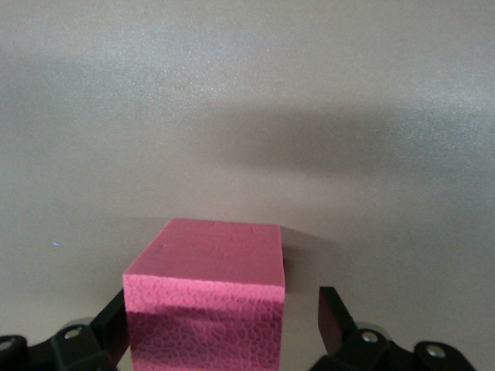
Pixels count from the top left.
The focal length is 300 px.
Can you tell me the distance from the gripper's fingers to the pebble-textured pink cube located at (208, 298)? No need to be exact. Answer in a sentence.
The straight-line distance between the gripper tips and the pebble-textured pink cube located at (208, 298) is 2 in.
